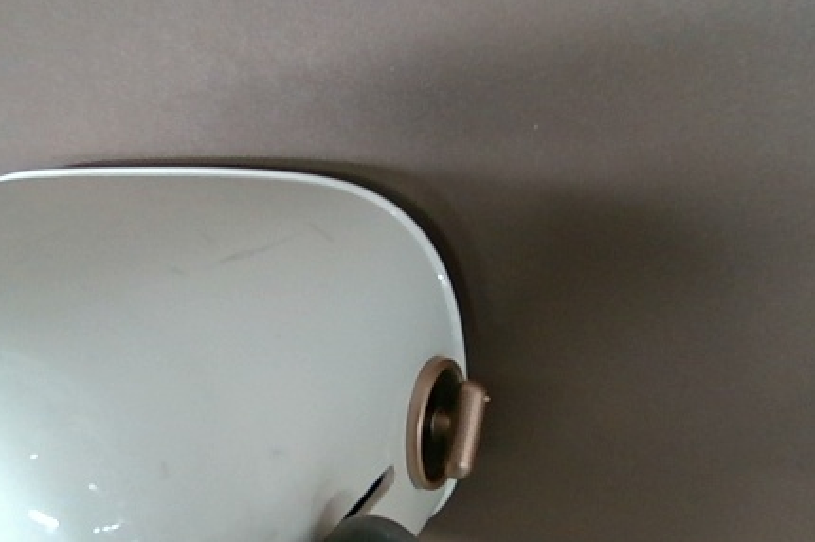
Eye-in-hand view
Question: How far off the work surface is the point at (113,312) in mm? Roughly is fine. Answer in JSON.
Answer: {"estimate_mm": 121}

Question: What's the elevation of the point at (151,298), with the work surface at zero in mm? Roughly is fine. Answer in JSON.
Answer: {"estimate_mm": 112}

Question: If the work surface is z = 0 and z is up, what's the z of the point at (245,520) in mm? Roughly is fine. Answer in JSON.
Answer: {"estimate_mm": 129}

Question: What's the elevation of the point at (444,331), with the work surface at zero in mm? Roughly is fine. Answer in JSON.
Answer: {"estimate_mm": 25}

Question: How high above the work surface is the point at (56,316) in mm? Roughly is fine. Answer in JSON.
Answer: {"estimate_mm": 130}

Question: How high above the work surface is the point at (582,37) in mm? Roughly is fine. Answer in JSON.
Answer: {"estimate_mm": 0}

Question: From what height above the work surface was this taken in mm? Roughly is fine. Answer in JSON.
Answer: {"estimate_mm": 222}

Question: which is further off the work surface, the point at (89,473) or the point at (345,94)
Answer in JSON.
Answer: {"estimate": "point at (89,473)"}

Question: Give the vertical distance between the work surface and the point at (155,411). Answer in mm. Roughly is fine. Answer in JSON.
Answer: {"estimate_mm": 133}

